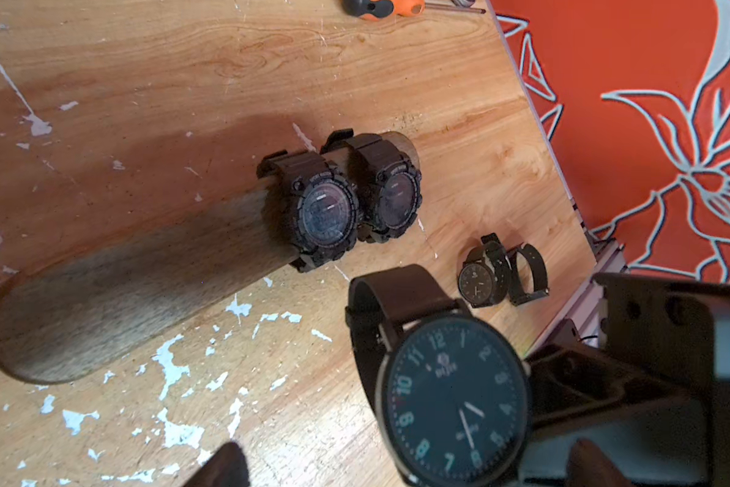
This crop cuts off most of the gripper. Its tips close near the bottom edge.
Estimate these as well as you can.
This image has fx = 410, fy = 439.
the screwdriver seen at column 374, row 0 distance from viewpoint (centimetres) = 41.1
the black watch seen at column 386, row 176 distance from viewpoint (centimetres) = 26.8
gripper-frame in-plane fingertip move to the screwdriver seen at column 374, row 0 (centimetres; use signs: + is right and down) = (-2.9, -9.1)
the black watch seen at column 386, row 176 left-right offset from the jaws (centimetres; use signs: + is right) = -1.1
